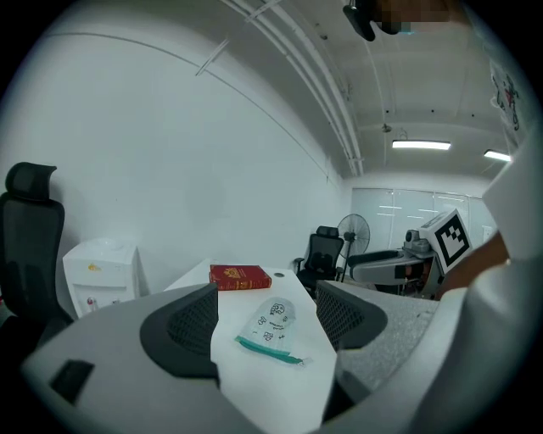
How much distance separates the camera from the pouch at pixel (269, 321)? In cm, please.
30.7
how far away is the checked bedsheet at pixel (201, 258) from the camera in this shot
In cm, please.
Not found
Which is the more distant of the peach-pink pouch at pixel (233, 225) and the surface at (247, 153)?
No peach-pink pouch in view
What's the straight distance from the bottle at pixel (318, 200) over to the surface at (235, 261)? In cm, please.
No bottle in view
